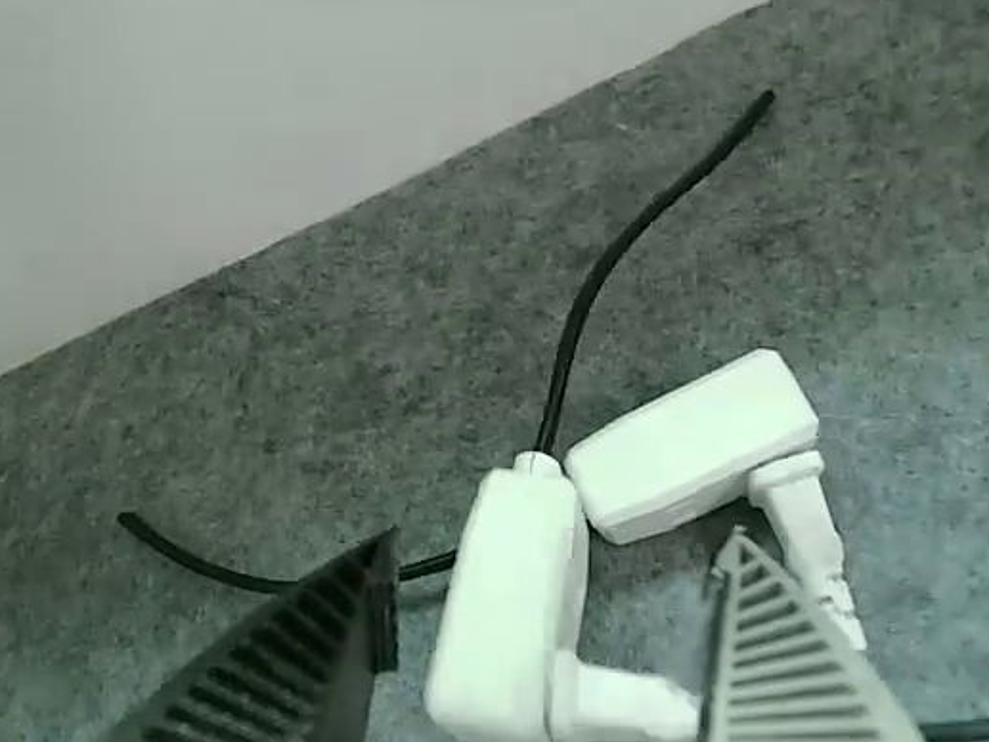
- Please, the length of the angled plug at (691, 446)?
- Judging from the image, the angled plug at (691, 446) is about 5.0 cm long.
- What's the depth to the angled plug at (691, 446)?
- Seen from the camera, the angled plug at (691, 446) lies at a depth of 18.1 cm.
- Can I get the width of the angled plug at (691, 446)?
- The angled plug at (691, 446) is roughly 2.7 cm across.
